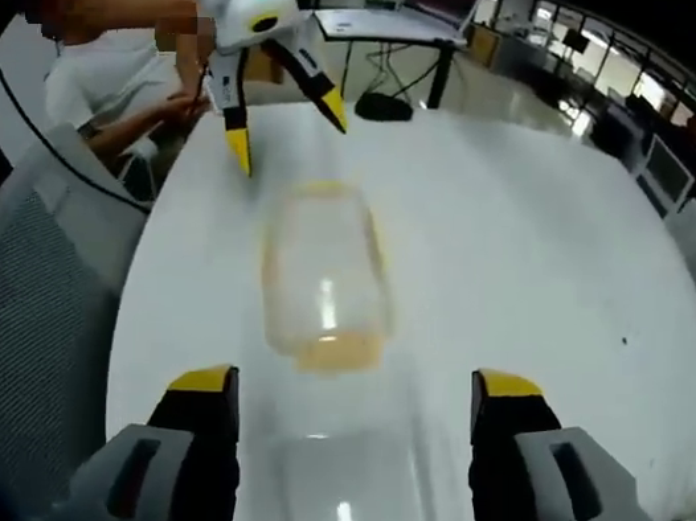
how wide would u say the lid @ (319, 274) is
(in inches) 4.4 in.
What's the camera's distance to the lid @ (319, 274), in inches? 9.8 in.
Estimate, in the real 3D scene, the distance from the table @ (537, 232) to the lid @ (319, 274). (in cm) 28.7 cm.
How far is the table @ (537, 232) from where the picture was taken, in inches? 12.3 in.
